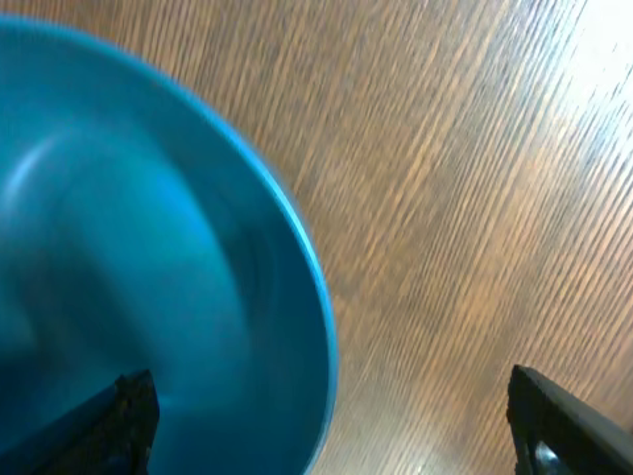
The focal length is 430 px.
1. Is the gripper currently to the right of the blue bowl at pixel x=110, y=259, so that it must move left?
Yep
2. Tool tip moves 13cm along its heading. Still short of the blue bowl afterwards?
Nope
